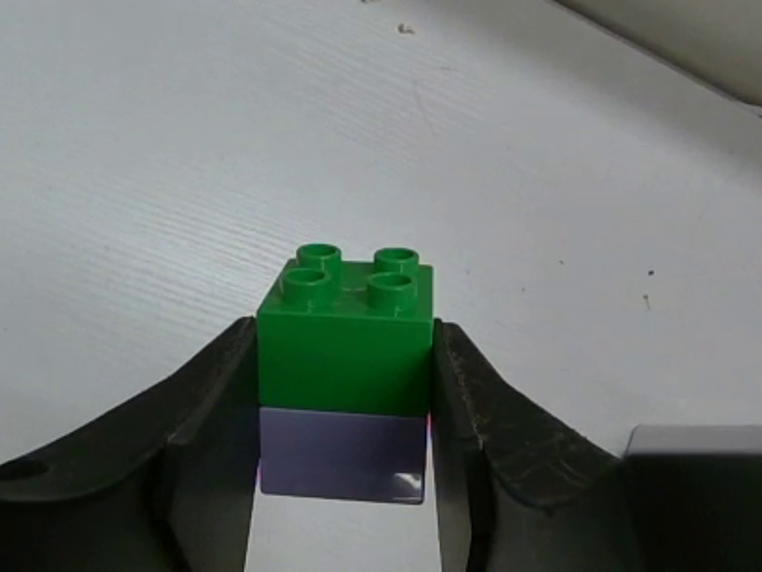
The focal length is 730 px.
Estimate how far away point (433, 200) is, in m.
0.443
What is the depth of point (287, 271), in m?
0.139
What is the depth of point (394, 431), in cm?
13.5
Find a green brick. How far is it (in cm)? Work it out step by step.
Position in the image: (343, 328)
Opposite edges: (257, 324), (430, 333)
Span in the image = √((430 − 257)² + (333 − 324)²) = 173 px
True span ≈ 3.1 cm
Distance = focal length × true span / span in the image = 730 × 3.1 / 173 = 13.1 cm
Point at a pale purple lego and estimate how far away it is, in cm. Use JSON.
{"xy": [343, 455], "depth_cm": 13.7}
